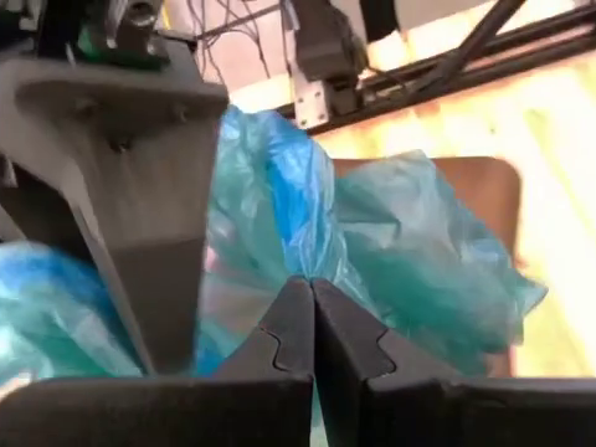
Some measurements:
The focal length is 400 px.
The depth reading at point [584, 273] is 434 millimeters.
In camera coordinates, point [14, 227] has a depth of 120 millimeters.
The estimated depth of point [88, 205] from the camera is 96 millimeters.
